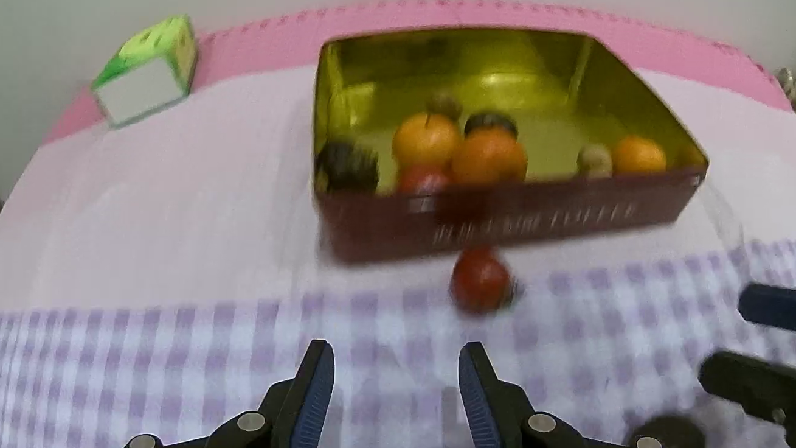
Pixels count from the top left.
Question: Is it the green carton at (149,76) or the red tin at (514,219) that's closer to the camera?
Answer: Pretty sure it's the red tin.

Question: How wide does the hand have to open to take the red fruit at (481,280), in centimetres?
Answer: Around 2.9 cm, I'd say.

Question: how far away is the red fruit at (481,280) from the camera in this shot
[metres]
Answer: Estimated at 0.163 m.

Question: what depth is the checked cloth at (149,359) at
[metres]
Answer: 0.169 m or so.

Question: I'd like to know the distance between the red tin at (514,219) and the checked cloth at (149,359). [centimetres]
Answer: Best guess: 20.8 cm.

